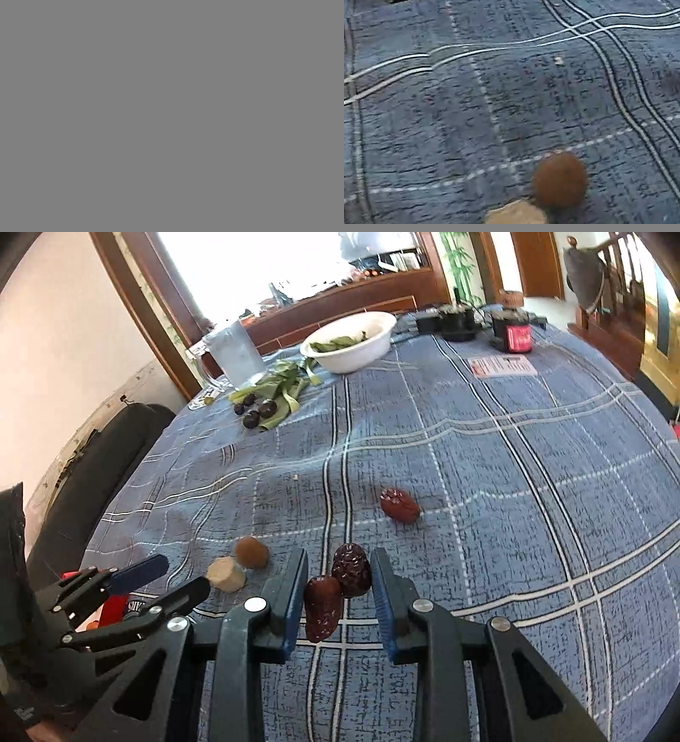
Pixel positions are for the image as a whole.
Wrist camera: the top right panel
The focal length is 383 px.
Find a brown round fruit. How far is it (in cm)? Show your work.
Location: (562, 178)
Opposite edges: (554, 153), (565, 210)
Span in the image = sqrt((565 - 554)**2 + (210 - 153)**2) = 58 px
Actual span ~ 2.4 cm
Distance = focal length * actual span / span in the image = 383 * 2.4 / 58 = 15.8 cm
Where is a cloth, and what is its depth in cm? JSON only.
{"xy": [649, 37], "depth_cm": 22.1}
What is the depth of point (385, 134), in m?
0.19
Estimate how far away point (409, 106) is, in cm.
20.1
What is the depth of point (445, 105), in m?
0.20
